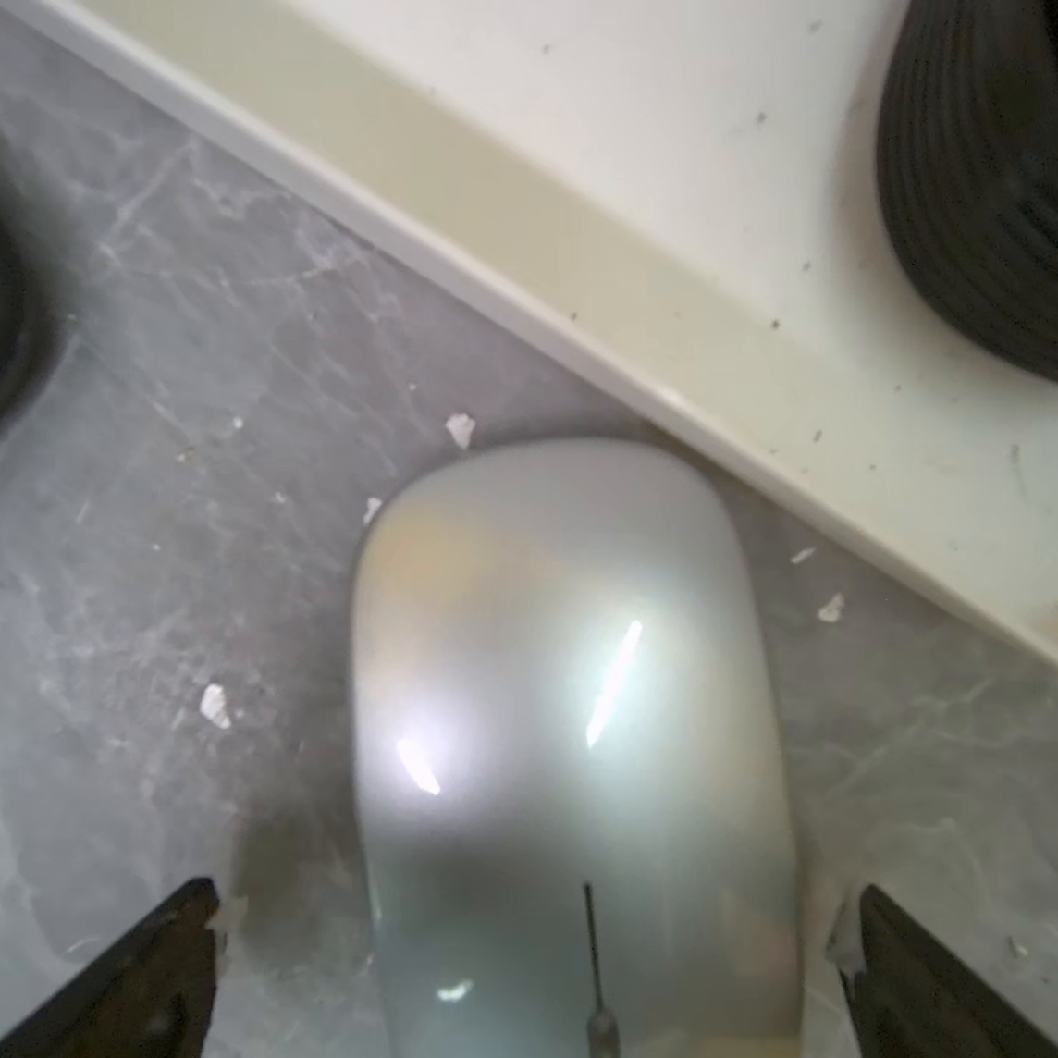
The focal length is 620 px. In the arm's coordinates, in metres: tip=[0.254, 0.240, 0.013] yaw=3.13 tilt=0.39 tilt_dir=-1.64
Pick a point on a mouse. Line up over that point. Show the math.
Mouse: at (576, 822)
Going straight down, the gripper lands at: (512, 913)
Offset right in the image ≈ 0.009 m
Offset up in the image ≈ 0.018 m
Image right, in the arm's axes = (cos(yaw), sin(yaw)) = (cos(3.13), sin(3.13)) = (-1.000, 0.012)
Image up, in the arm's axes = (-sin(yaw), cos(yaw)) = (-0.012, -1.000)
Move = offset right · image right + offset up · image up = 0.009 · (-1.000, 0.012) + 0.018 · (-0.012, -1.000) = (-0.009, -0.018) m
Target = tip + move = (0.254, 0.240) + (-0.009, -0.018) = (0.245, 0.222) m
Length of the move = √((-0.009)² + (-0.018)²) = 0.02012 m
Already lined up (within 0.02 m)? 0.02012 ≥ 0.02, so no
